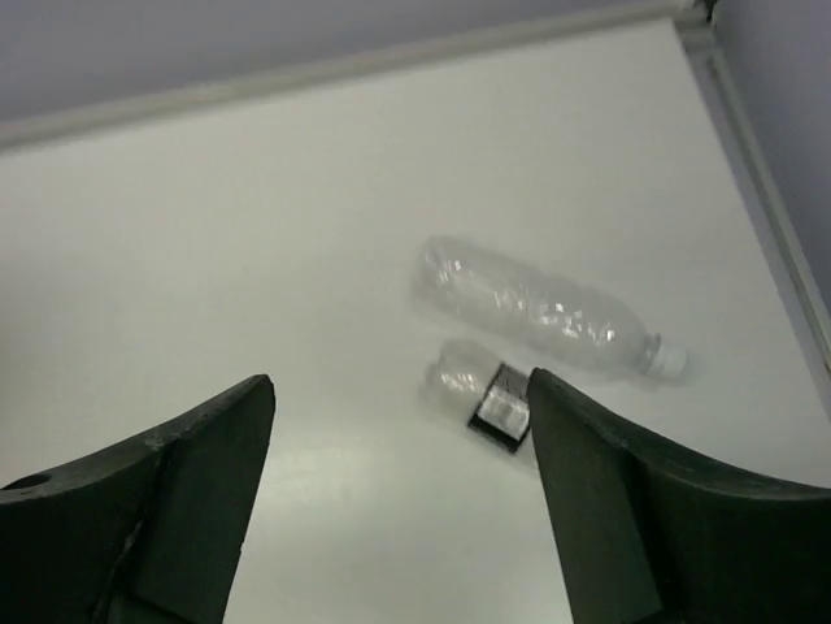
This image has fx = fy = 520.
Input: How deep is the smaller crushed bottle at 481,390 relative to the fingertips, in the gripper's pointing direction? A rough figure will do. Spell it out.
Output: Eleven centimetres
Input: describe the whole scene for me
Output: Two clear plastic bottles lie on their sides on a white surface, one with a white cap and the other with a black and white label. Two dark gripper fingers reach in from the bottom, and the right one partly covers the labelled bottle. Greyish-purple walls or panels edge the surface at the top and right, and the image is a bit blurry.
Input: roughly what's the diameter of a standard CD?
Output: about 12 cm
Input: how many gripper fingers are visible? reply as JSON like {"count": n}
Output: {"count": 2}
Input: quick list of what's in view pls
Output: two clear plastic bottles, white surface, dark gripper fingers, greyish walls
